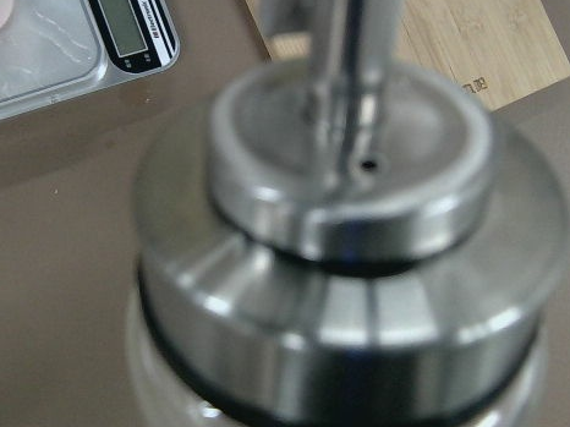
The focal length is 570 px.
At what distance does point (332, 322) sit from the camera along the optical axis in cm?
15.9

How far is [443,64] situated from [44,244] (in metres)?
0.336

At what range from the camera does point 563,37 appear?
0.510 meters

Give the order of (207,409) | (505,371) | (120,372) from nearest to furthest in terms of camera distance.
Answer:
1. (207,409)
2. (505,371)
3. (120,372)

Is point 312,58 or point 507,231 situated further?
point 507,231

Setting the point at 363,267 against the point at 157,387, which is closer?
the point at 363,267

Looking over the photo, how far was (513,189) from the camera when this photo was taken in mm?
301

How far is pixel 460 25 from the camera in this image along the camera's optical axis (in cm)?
46.7

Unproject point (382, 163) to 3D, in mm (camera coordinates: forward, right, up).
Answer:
(176, 30, 16)

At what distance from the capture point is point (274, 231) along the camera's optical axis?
166mm

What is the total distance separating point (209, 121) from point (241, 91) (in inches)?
0.84

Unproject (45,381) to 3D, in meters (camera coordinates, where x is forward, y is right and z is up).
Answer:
(0.384, -0.164, -0.115)

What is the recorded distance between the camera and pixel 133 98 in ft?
1.349

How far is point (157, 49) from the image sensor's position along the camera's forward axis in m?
0.397

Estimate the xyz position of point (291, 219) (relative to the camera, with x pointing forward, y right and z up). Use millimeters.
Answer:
(162, 2, -2)

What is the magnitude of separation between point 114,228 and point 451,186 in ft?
0.941

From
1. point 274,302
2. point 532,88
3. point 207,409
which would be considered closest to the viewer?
point 274,302

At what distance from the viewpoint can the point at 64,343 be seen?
38.9 centimetres

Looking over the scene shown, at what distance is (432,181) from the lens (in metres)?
0.174

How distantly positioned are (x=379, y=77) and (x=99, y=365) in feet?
1.018

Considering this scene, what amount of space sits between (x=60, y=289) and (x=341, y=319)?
0.289m

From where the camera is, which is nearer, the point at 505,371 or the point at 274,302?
the point at 274,302

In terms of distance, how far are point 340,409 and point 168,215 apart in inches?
3.18
